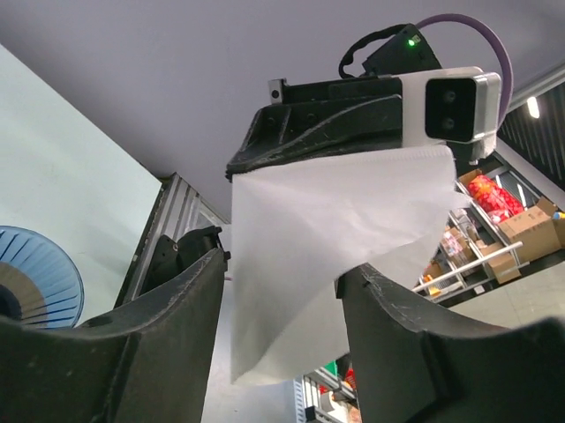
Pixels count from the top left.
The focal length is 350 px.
What distance is the spot at (414,389) from the camera at in centimetres? Tell me briefly.
6.6 cm, roughly.
quick check: the spot at (516,169) or the spot at (293,36) closer to cam? Tell me briefly.
Looks like the spot at (293,36).
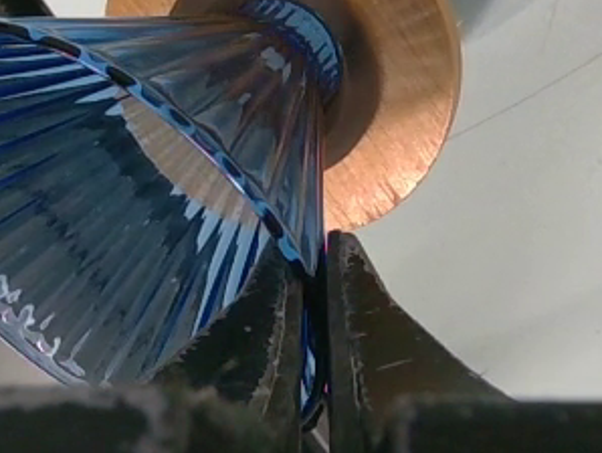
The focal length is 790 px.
What distance is the spot at (233,55) from the camera at in centimetres? Tell me briefly.
15.0 cm, roughly.
quick check: the spot at (233,154) or the spot at (297,35) closer to cam? Tell me briefly.
Looks like the spot at (233,154).
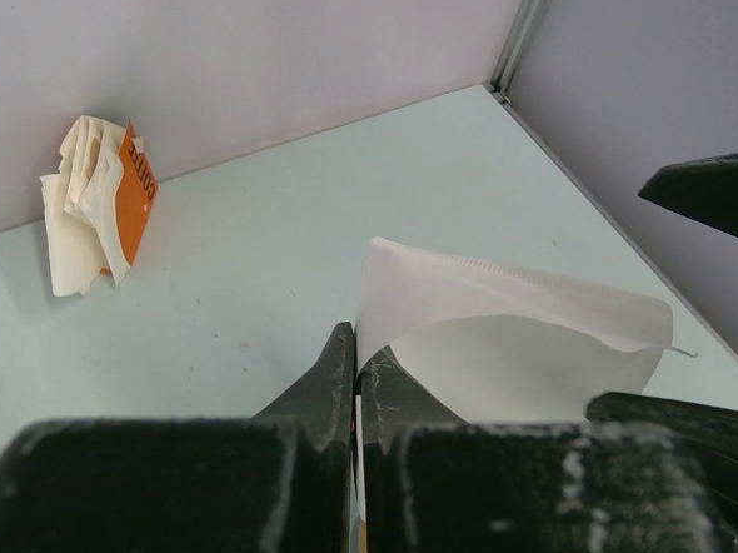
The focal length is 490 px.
What distance is the spot at (244,347) from the camera at in centimetres? Tell me briefly.
57.1 cm, roughly.
quick check: the spot at (407,160) or the spot at (56,121) closer to cam? Tell me briefly.
Looks like the spot at (56,121).
